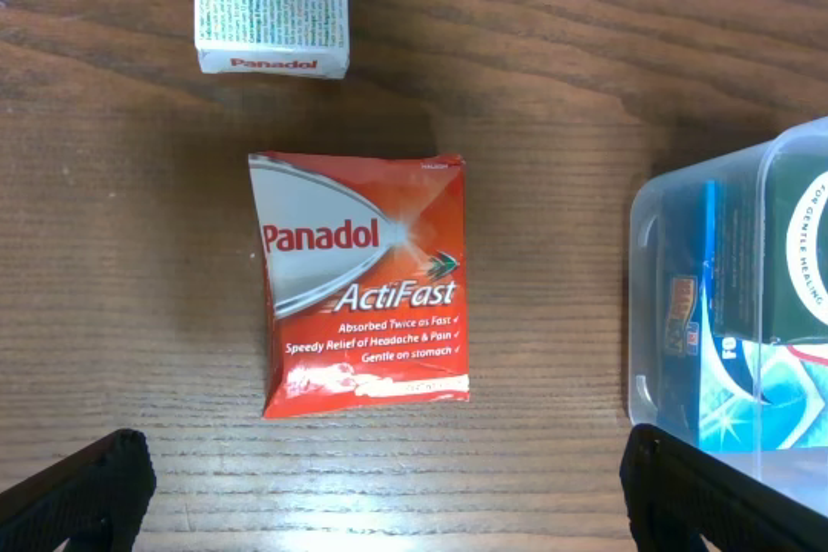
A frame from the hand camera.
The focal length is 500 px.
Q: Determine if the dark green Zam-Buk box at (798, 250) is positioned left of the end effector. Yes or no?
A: no
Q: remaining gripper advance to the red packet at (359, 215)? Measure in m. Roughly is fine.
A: ~0.08 m
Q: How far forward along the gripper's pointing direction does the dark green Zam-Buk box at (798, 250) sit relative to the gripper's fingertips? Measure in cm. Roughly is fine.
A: ~7 cm
